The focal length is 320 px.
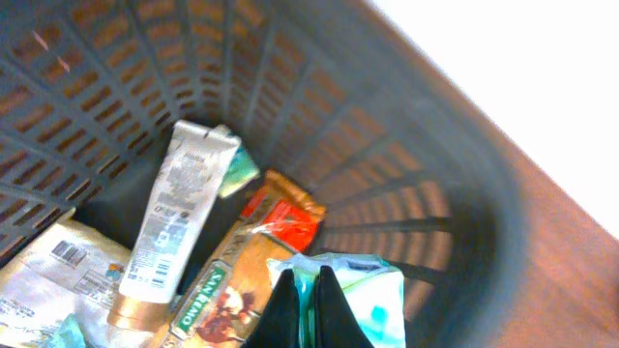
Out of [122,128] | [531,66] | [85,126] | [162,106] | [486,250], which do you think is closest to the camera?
[486,250]

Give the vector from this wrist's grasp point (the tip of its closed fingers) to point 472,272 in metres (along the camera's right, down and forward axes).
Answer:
(0.096, 0.023, 0.087)

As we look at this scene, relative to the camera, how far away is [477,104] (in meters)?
0.546

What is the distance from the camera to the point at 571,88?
1.389ft

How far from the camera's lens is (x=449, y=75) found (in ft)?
1.771

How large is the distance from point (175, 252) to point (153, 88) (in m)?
0.155

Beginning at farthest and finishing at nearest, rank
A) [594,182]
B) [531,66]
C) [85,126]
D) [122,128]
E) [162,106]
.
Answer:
1. [594,182]
2. [531,66]
3. [162,106]
4. [122,128]
5. [85,126]

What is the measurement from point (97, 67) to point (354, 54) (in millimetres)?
175

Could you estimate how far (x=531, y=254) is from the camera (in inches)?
20.22

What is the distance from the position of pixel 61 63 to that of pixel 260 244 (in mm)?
235

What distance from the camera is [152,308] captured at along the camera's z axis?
0.289 metres

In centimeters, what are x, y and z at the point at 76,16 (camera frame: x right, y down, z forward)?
(-13.2, -9.0, 17.6)

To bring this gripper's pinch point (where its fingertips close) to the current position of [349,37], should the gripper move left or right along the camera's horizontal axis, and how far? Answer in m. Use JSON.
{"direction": "right", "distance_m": 0.021}

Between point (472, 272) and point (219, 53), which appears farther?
point (219, 53)

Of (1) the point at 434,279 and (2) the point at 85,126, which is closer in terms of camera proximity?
(1) the point at 434,279

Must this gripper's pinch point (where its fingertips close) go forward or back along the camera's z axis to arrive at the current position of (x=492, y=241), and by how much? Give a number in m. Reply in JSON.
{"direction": "forward", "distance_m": 0.083}

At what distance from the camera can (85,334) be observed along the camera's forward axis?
289mm

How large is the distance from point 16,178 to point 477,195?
0.319 meters

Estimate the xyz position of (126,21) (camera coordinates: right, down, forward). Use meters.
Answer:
(-0.120, -0.099, 0.202)

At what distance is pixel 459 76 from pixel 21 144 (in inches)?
22.38

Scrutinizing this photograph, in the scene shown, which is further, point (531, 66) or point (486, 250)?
point (531, 66)

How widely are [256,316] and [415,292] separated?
0.186 metres

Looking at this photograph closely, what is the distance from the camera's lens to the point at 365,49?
0.165 m

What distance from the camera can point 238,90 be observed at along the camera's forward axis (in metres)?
0.293

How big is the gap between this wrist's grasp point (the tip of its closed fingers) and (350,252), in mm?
236

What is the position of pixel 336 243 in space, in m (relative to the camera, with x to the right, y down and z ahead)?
(0.029, 0.077, 0.356)

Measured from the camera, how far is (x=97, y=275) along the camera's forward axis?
0.301 m
